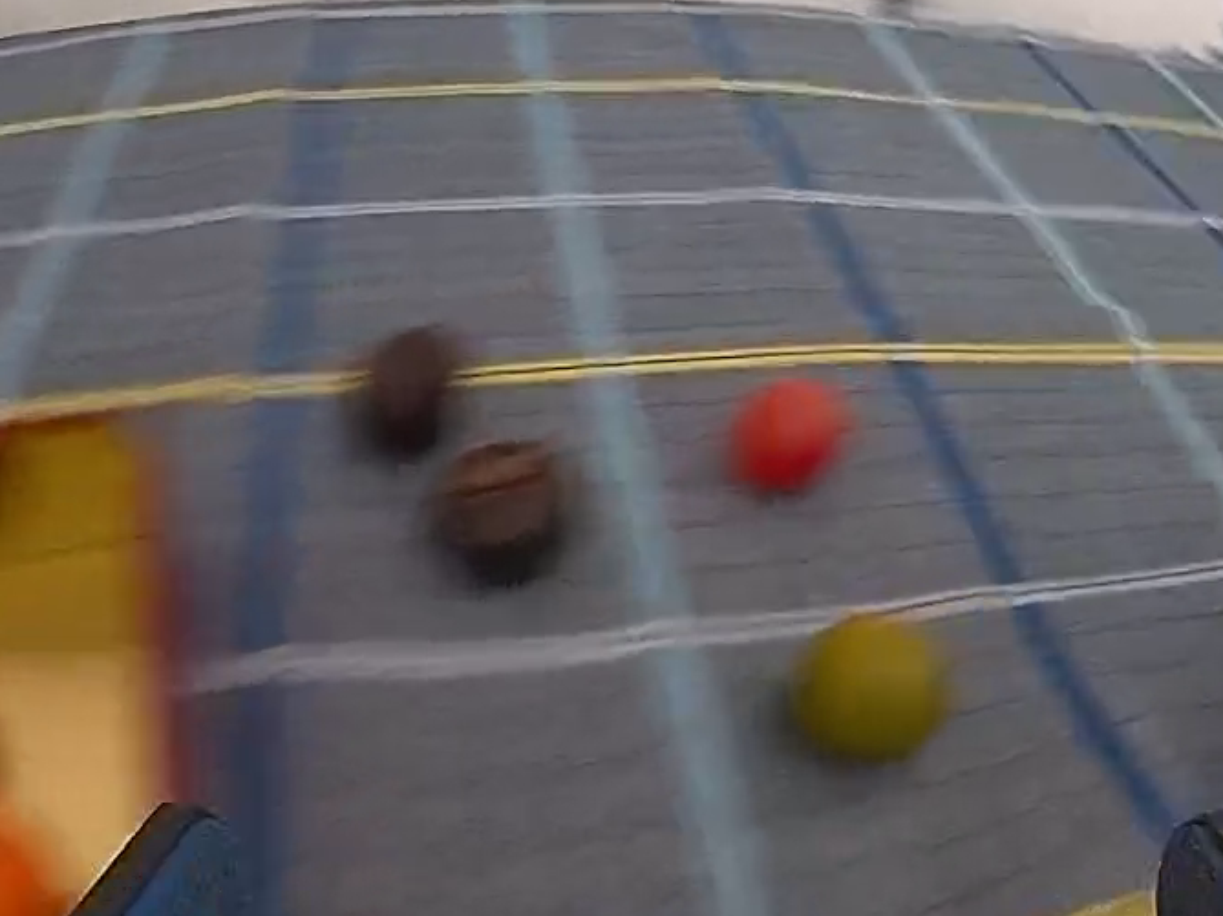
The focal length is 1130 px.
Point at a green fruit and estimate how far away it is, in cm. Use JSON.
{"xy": [869, 684], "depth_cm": 25.1}
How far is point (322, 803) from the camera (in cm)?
24.1
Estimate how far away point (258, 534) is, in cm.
29.5
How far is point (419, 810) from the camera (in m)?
0.244
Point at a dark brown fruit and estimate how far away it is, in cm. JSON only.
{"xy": [503, 494], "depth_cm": 28.7}
